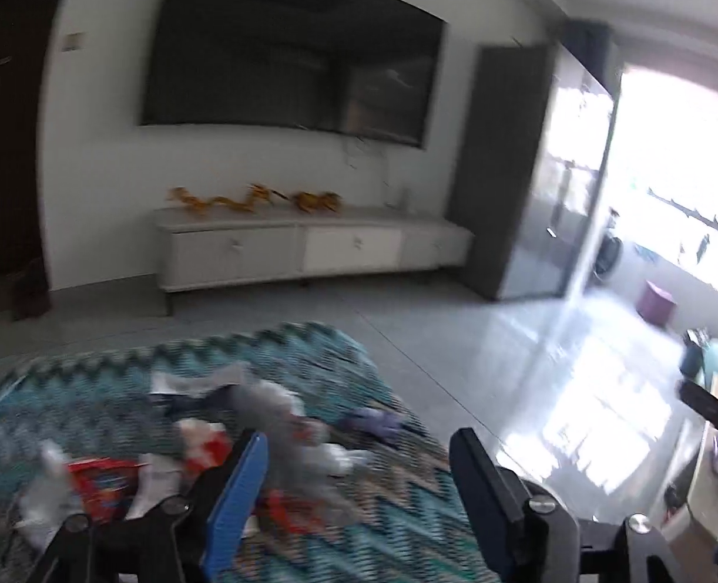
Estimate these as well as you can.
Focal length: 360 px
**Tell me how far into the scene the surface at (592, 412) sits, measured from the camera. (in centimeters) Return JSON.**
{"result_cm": 132}

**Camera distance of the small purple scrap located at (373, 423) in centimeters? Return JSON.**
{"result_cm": 41}

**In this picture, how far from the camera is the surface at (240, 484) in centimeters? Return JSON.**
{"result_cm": 8}

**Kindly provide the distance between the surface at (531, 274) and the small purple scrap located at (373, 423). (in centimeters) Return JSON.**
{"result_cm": 224}

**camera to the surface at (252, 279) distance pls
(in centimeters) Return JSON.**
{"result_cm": 161}

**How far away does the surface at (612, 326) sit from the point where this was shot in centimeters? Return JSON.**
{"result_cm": 239}

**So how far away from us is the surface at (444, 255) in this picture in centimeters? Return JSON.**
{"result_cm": 223}

